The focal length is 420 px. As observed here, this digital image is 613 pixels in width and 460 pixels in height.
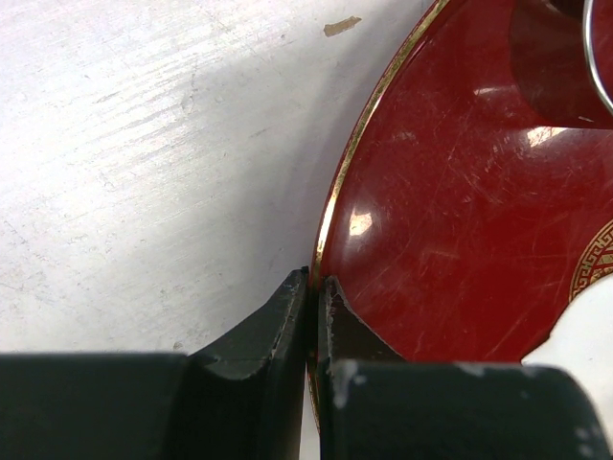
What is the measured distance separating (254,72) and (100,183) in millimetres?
59

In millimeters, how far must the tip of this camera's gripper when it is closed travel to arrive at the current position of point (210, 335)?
42

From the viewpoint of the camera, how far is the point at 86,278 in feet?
0.454

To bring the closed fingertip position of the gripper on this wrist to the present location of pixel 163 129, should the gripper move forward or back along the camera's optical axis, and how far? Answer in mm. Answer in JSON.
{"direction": "back", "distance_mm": 20}

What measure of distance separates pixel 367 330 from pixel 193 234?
73 millimetres

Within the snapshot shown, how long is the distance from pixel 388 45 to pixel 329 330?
0.093 meters

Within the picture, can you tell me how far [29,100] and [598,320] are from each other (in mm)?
229

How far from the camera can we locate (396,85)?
136mm

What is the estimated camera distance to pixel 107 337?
0.145m

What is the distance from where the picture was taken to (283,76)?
12.9 centimetres

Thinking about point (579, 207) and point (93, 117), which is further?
point (579, 207)

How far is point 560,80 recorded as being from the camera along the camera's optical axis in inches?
5.21

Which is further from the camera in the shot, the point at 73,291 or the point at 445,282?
the point at 445,282

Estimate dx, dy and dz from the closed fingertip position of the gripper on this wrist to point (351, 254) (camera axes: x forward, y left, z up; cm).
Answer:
(0.2, -1.4, 1.0)

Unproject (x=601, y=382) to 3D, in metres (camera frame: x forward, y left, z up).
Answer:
(0.185, -0.139, -0.072)

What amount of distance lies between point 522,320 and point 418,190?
0.077 m

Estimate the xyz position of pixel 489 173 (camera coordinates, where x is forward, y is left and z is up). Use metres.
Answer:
(0.150, -0.068, 0.021)

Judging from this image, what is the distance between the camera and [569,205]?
0.518ft

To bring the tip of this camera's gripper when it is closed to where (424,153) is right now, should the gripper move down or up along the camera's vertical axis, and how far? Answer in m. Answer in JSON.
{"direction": "up", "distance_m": 0.046}

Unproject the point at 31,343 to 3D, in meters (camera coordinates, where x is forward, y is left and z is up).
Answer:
(0.142, 0.092, -0.038)

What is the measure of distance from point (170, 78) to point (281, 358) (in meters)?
0.092

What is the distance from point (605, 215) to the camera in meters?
0.162

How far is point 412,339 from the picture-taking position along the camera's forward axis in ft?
0.542

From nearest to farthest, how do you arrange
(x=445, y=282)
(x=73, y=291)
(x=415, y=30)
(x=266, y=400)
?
(x=266, y=400), (x=415, y=30), (x=73, y=291), (x=445, y=282)

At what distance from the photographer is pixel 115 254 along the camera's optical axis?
13.7cm

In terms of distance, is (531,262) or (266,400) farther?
(531,262)

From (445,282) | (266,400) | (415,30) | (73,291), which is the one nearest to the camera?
(266,400)
